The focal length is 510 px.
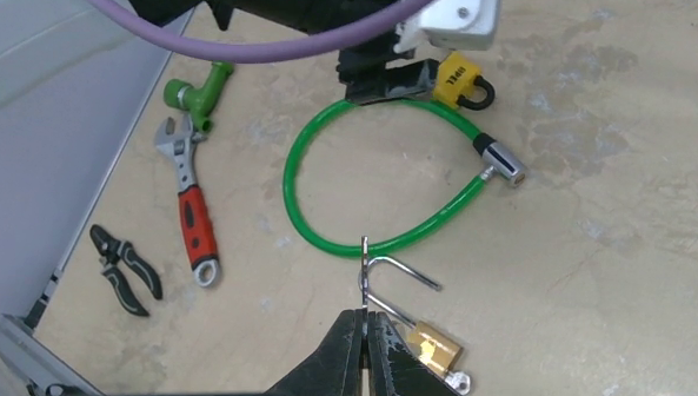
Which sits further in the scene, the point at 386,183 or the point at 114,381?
the point at 114,381

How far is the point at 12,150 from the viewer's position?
0.692 meters

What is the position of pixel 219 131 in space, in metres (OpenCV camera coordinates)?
(-0.164, -0.083, 0.665)

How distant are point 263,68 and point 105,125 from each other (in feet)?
0.936

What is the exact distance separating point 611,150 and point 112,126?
689mm

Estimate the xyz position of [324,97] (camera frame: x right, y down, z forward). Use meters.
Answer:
(-0.028, -0.115, 0.604)

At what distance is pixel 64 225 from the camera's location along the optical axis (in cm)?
77.1

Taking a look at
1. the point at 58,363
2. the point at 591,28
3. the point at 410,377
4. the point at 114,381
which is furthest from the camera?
the point at 58,363

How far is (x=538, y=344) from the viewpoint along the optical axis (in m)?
0.404

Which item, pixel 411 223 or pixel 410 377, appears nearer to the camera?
pixel 410 377

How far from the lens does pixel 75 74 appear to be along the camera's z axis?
2.413ft

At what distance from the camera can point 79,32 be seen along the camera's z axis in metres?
0.276

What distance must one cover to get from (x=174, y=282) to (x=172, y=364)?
9.7 centimetres

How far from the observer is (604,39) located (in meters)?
0.474

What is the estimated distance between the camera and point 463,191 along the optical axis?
47.3cm

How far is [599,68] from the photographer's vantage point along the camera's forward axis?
0.465 metres

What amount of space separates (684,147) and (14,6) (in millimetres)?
462

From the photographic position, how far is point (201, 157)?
66.4cm

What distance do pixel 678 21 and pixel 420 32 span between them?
0.280 metres

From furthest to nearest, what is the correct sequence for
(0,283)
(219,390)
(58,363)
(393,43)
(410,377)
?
(0,283), (58,363), (219,390), (393,43), (410,377)

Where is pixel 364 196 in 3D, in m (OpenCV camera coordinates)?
(0.016, -0.001, 0.532)

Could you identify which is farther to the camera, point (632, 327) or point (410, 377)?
point (632, 327)

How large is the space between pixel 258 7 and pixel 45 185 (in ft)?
1.813
